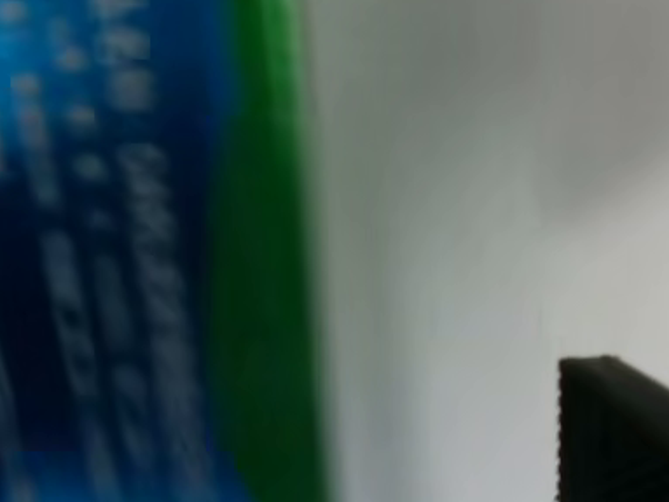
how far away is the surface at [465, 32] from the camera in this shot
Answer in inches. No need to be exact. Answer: Roughly 6 inches.
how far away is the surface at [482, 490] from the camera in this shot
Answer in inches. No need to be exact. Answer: Roughly 7 inches.
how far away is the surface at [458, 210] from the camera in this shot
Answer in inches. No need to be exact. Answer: Roughly 6 inches.
